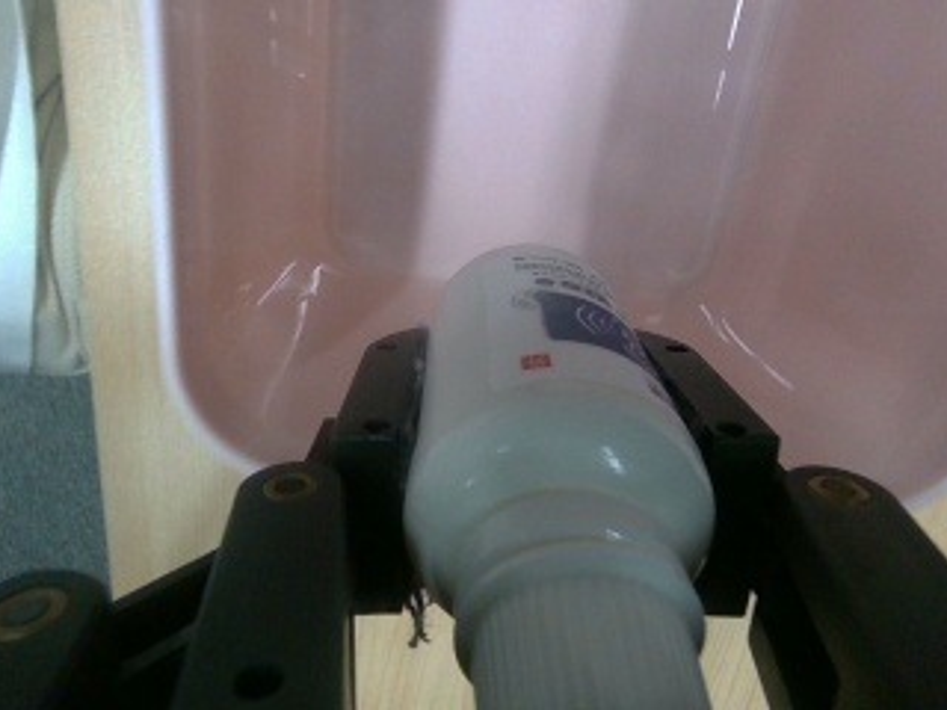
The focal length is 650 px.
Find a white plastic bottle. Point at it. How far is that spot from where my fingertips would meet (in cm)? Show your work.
Where the fingertips would meet: at (511, 392), depth ~ 11.2 cm
White plastic bottle: at (560, 501), depth ~ 6.3 cm
Ahead = object depth - fingertip depth = 6.3 - 11.2 = -4.9 cm
Right of the fingertips ~ 0.1 cm
Down from the fingertips ~ 0.8 cm
Distance = sqrt(ahead**2 + right**2 + down**2) = sqrt((-4.9)**2 + 0.1**2 + 0.8**2) = 5.0 cm
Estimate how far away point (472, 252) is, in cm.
23.4
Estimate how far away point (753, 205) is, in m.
0.229
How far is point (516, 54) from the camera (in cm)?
20.7
